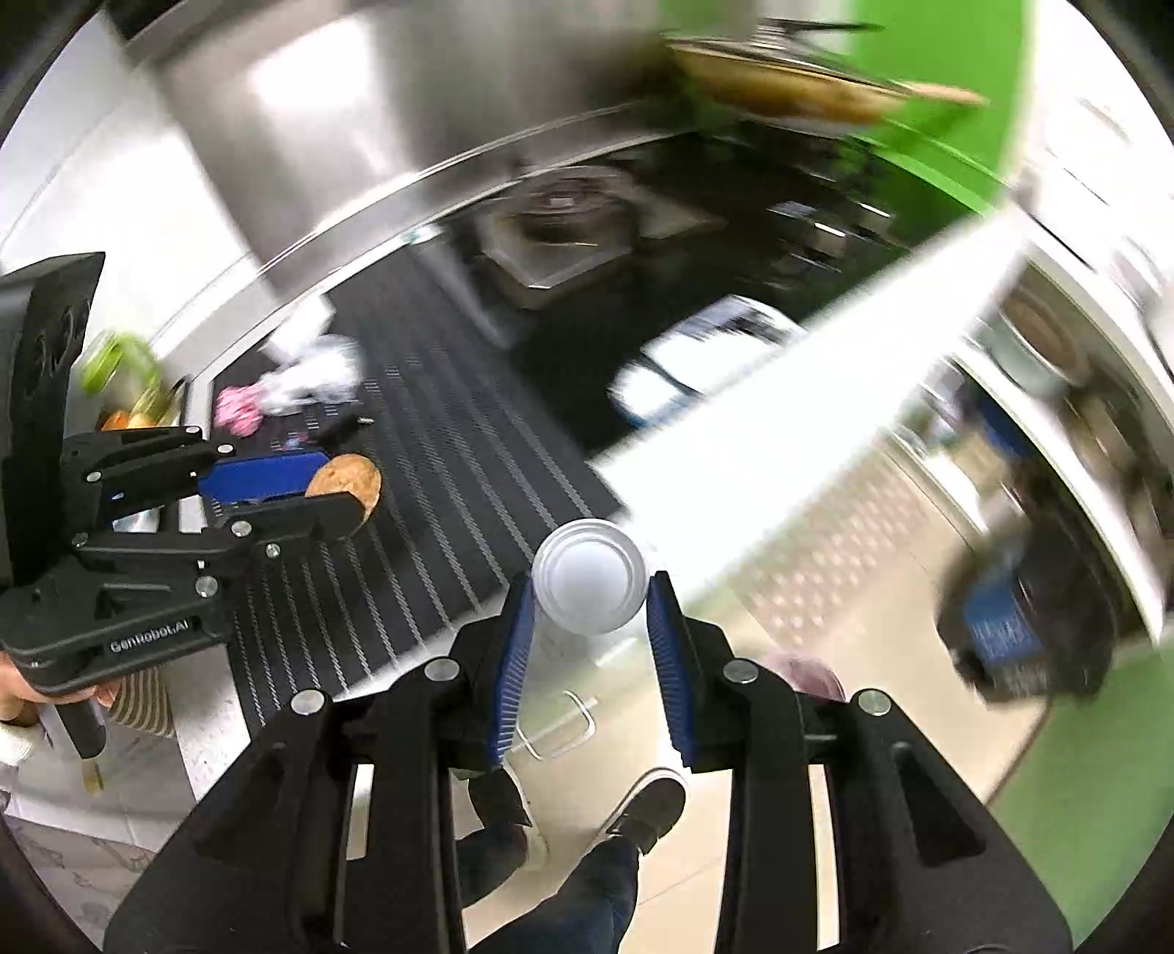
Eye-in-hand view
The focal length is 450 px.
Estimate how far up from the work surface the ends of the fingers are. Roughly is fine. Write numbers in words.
Eleven centimetres

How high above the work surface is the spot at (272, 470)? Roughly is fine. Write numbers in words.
Twelve centimetres

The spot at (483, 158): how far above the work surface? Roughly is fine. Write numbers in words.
Two centimetres

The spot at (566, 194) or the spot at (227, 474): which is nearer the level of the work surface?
The spot at (566, 194)

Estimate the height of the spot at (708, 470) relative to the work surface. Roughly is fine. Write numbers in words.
Zero centimetres

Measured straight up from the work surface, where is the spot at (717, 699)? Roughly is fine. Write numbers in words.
Fifteen centimetres

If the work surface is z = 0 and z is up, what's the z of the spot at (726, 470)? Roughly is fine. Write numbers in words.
Zero centimetres

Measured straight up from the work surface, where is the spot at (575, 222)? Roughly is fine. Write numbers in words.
Two centimetres

